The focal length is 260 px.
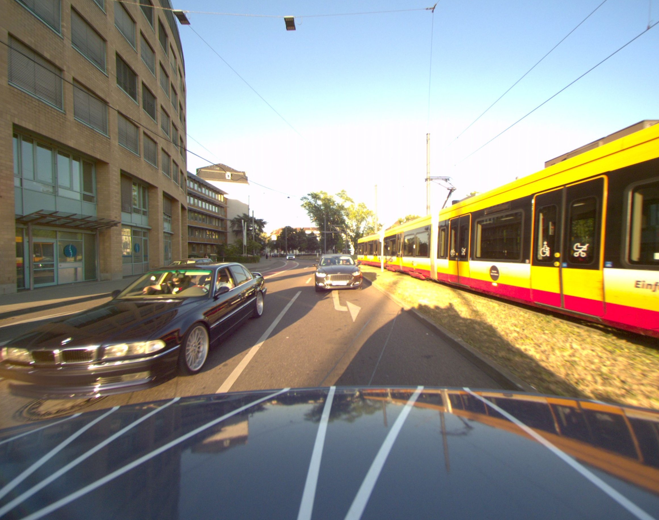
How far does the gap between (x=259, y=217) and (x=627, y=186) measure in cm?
6875

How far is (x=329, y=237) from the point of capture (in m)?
77.8

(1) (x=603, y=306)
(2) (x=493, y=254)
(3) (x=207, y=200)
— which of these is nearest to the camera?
(1) (x=603, y=306)

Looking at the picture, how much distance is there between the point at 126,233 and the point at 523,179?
25.1 m

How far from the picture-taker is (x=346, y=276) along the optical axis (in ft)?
31.1

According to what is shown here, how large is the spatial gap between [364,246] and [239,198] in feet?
165

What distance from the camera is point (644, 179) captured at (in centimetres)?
361

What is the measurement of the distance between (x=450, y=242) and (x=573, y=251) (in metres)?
4.09

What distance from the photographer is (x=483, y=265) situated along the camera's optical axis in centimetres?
734

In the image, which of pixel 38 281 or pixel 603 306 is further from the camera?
pixel 38 281

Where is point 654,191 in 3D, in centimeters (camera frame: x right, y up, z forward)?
(440, 93, 343)

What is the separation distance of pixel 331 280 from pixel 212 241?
5454cm

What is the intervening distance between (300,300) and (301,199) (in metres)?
65.7

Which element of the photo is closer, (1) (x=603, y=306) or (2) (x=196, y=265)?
(1) (x=603, y=306)

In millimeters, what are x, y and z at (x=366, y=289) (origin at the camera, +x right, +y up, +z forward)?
(1583, -1247, 10995)

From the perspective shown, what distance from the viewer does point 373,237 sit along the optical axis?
25194mm

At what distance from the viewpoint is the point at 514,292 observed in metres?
6.21

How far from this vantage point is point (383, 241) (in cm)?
1892

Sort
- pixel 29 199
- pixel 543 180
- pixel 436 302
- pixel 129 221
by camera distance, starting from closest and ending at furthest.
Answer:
pixel 543 180, pixel 436 302, pixel 29 199, pixel 129 221

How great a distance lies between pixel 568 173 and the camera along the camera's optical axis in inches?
187

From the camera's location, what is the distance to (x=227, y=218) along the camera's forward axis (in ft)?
204

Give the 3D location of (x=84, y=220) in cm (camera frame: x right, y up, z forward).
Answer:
(-1190, 193, 1274)

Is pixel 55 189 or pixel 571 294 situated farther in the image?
pixel 55 189
